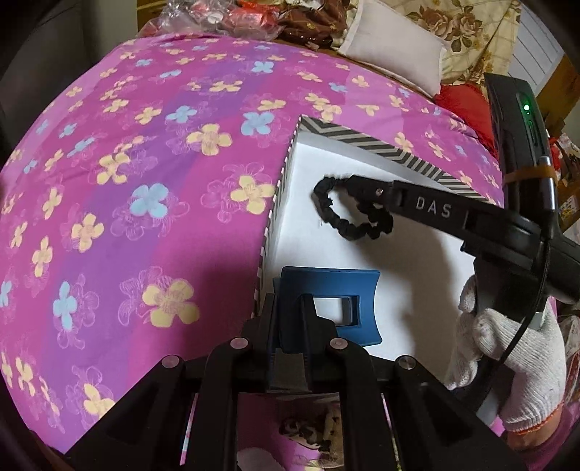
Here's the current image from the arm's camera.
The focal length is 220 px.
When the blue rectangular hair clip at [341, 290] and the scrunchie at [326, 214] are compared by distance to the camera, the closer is the blue rectangular hair clip.
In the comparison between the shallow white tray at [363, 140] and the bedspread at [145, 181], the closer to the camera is the bedspread.
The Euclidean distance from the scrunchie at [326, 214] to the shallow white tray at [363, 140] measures 10 centimeters.
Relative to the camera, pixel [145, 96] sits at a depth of 23 centimeters.
